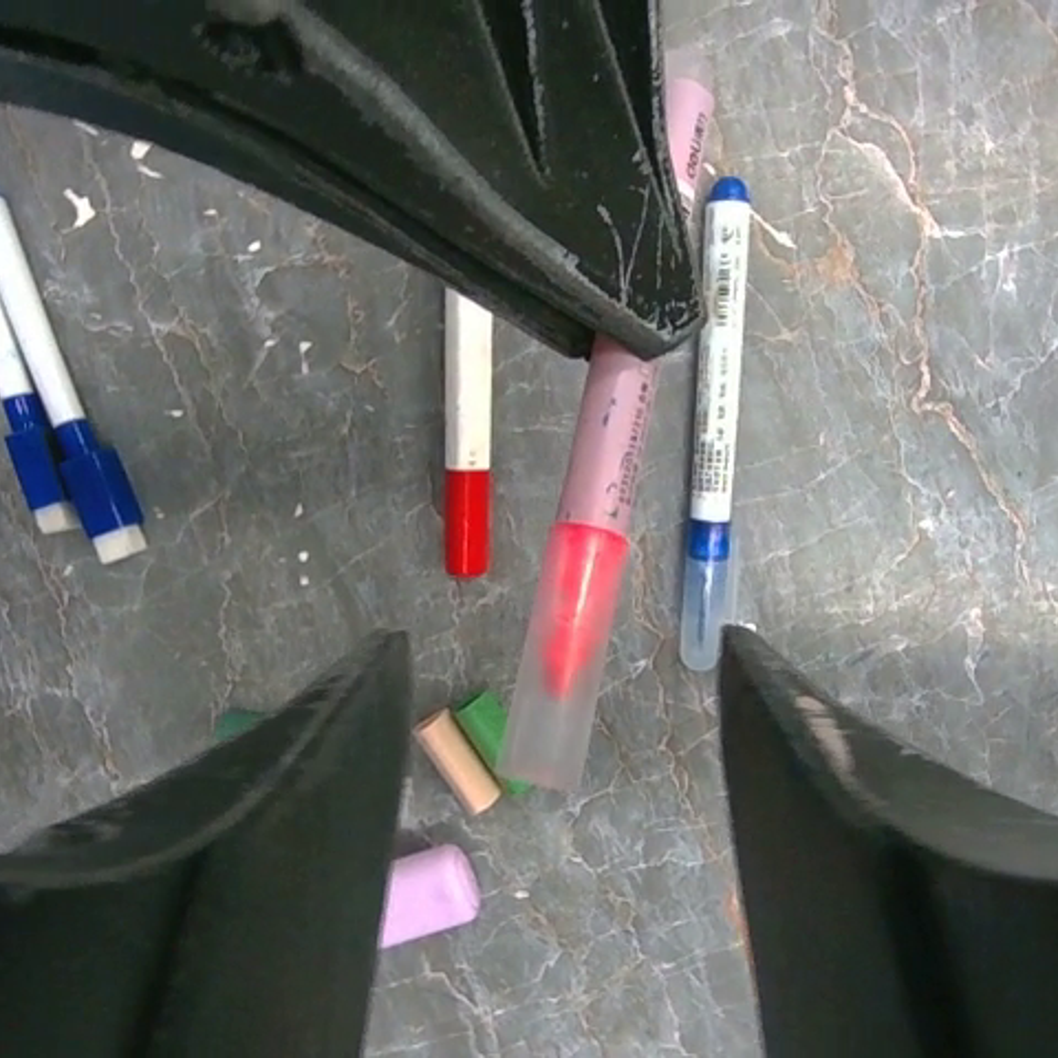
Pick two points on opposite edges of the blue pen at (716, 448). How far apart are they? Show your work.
Actual span ≈ 13.6 cm
Opposite edges: (703, 671), (734, 178)
Span in pixels = sqrt((734 - 703)^2 + (671 - 178)^2) = 494 px
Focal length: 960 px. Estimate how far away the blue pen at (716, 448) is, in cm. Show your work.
Distance from the camera = focal length * actual span / span in pixels = 960 * 13.6 / 494 = 26.4 cm
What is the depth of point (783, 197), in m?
0.26
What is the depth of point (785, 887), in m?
0.10
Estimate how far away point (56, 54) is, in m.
0.09
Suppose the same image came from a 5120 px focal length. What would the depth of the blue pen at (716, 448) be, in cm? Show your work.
Distance from the camera = focal length * actual span / span in pixels = 5120 * 13.6 / 494 = 141.0 cm
